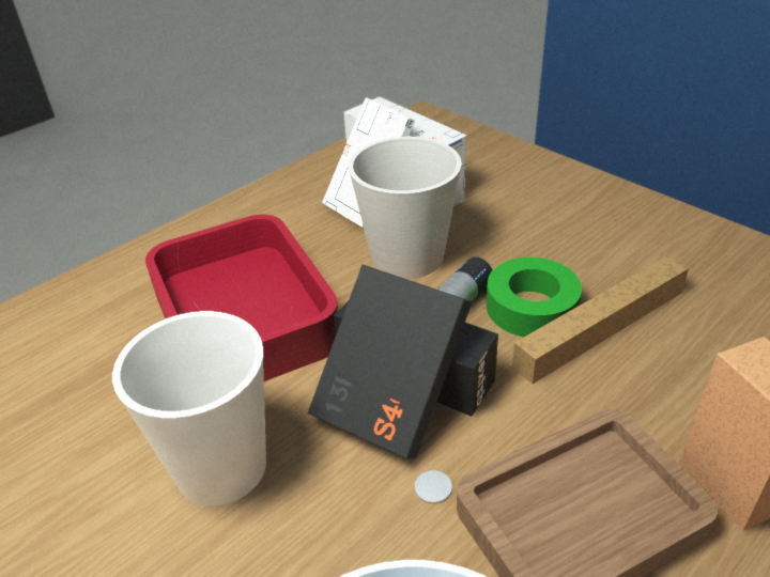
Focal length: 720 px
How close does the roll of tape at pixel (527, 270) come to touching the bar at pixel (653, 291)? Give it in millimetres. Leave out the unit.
3
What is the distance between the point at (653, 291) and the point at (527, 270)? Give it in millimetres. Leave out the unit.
78
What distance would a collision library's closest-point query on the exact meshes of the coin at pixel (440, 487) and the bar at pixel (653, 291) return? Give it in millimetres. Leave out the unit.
82
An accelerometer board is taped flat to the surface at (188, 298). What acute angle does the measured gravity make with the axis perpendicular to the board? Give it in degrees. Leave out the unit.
0
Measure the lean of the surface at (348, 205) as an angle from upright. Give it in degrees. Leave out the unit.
36
